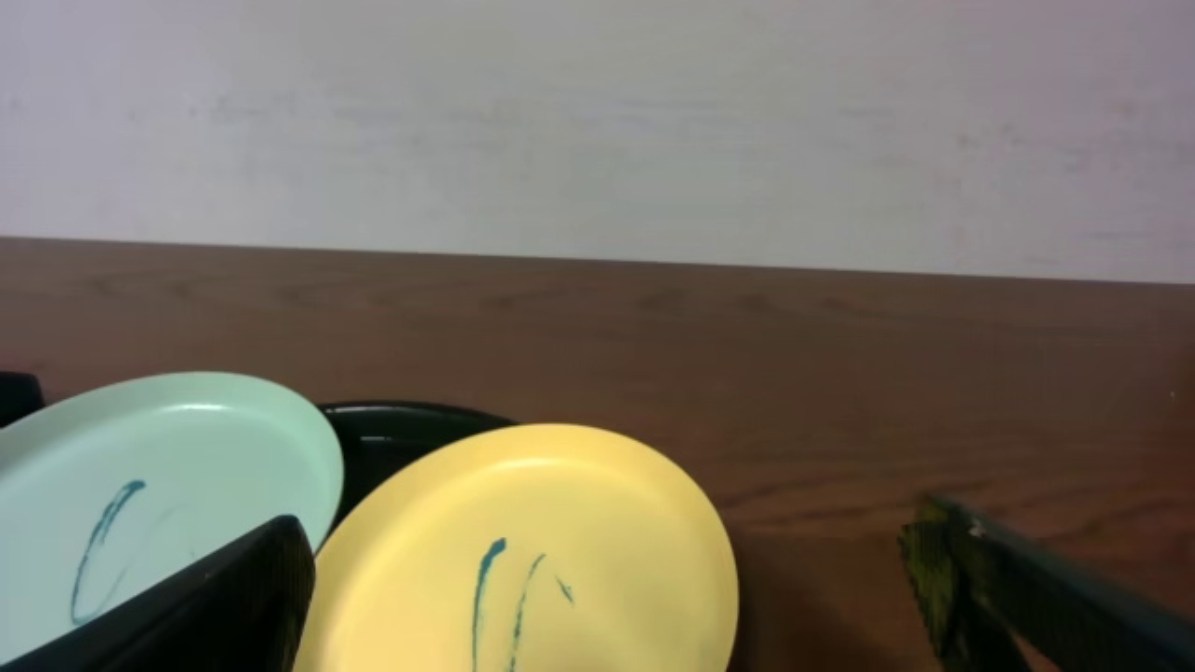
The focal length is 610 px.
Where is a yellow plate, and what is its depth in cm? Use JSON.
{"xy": [533, 559], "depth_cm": 27.7}
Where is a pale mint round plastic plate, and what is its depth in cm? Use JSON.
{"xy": [155, 465], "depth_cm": 31.8}
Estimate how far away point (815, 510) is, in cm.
32.9
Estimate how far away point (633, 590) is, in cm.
25.9
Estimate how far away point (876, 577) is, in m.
0.292
